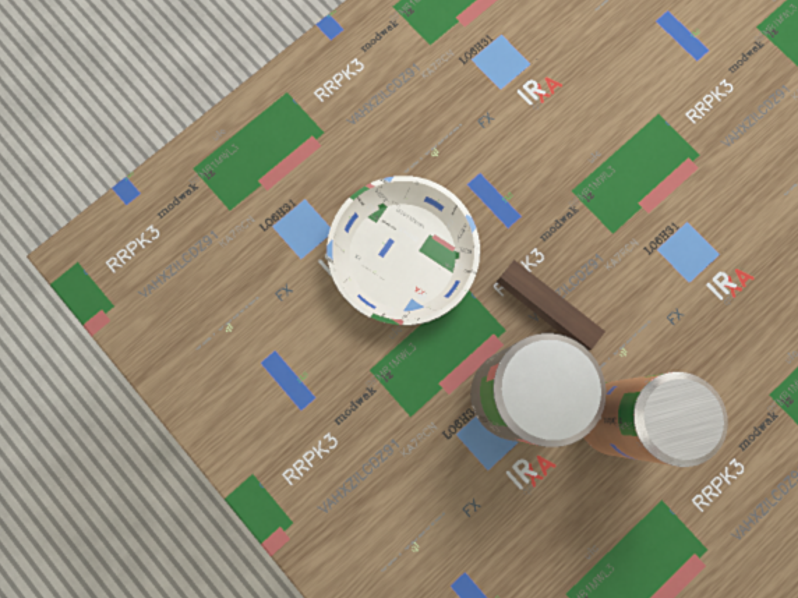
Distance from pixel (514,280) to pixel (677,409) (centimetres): 16
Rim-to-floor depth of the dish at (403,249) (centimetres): 2
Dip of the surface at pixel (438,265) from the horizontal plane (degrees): 0
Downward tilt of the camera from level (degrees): 81
